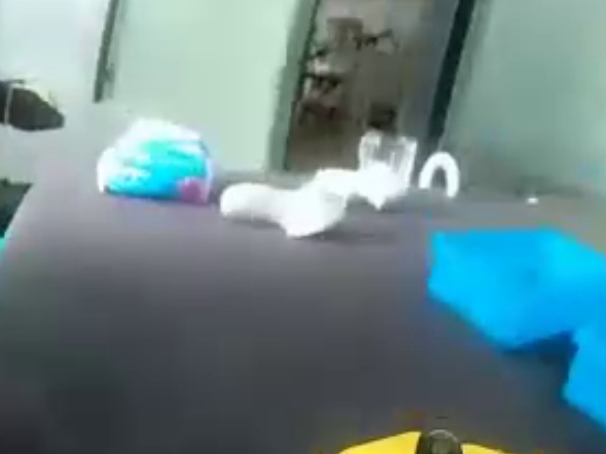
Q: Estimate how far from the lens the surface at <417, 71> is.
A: ~87.5 cm.
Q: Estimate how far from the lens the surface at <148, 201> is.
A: ~52.4 cm.
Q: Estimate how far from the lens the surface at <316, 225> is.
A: ~49.3 cm.
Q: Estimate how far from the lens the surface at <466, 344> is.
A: ~32.4 cm.
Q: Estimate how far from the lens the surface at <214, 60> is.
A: ~162.4 cm.
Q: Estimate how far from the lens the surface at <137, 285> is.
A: ~34.9 cm.
